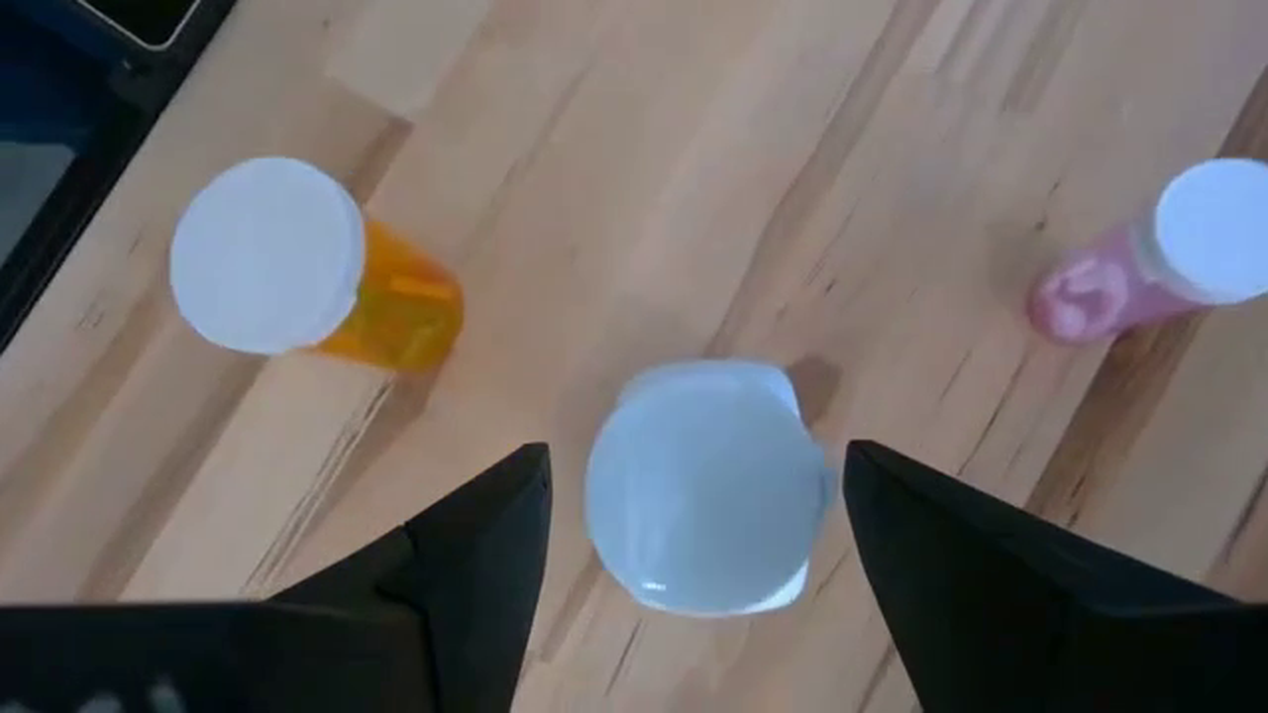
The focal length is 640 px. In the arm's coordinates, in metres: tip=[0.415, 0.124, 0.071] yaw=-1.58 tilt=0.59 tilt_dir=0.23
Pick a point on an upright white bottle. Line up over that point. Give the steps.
Upright white bottle: pixel (708, 482)
Spot straight below the gripper: (708, 464)
Error right in the picture: about 0.001 m
Error up in the picture: about -0.004 m
Picture right, in the arm's axes = (cos(yaw), sin(yaw)) = (cos(-1.58), sin(-1.58)) = (-0.009, -1.000)
Picture up, in the arm's axes = (-sin(yaw), cos(yaw)) = (1.000, -0.009)
Move = error right * picture right + error up * picture up = 0.001 * (-0.009, -1.000) + (-0.004) * (1.000, -0.009) = (-0.004, -0.001) m
New position = tip + move = (0.415, 0.124) + (-0.004, -0.001) = (0.411, 0.123) m
Length of the move = sqrt((-0.004)^2 + (-0.001)^2) = 0.004 m
Lined up already (within 0.02 m)? 0.004 < 0.02, so yes
